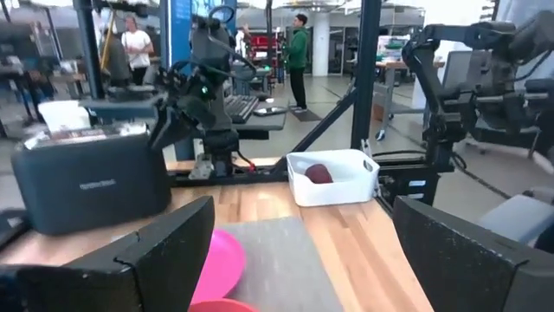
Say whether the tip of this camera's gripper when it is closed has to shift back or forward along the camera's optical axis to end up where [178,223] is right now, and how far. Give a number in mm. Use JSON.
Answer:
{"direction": "back", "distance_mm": 30}

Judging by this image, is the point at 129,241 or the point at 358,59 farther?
the point at 358,59

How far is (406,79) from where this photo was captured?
15.990ft

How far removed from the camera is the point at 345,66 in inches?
188.96

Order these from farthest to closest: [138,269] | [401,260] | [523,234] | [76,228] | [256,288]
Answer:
[523,234]
[76,228]
[401,260]
[256,288]
[138,269]

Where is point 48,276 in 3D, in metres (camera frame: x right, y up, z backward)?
(-0.033, -0.017, -0.039)

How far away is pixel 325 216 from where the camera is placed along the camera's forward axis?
58.9cm

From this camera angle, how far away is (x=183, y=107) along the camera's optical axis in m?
0.427

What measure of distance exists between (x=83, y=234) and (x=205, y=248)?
572 mm

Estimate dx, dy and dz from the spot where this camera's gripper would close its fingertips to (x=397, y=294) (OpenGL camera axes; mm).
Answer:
(157, -172, -284)

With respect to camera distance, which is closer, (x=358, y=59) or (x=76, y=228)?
(x=76, y=228)

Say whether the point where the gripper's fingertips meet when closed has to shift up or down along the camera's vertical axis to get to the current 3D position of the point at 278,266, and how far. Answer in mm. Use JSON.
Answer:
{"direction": "down", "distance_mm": 154}

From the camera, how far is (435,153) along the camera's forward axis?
2.542 feet

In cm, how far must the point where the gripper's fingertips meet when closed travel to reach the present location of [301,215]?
49.2

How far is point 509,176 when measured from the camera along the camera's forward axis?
2.533m

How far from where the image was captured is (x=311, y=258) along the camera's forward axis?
1.529 feet

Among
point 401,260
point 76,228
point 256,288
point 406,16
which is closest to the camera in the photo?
point 256,288

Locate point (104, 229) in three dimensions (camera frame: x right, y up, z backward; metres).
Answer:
(-0.346, -0.139, -0.548)

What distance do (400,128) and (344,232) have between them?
11.669 ft

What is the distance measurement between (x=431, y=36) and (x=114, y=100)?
3.612 ft

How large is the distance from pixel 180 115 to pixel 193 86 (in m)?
0.067

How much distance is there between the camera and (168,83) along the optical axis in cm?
46.2

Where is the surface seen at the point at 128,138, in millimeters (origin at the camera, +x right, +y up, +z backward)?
(-286, 39, -528)

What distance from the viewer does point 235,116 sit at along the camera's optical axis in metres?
1.092

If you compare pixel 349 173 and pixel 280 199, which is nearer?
pixel 280 199

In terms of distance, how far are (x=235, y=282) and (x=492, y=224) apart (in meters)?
0.622

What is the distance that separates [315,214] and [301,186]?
6.6 cm
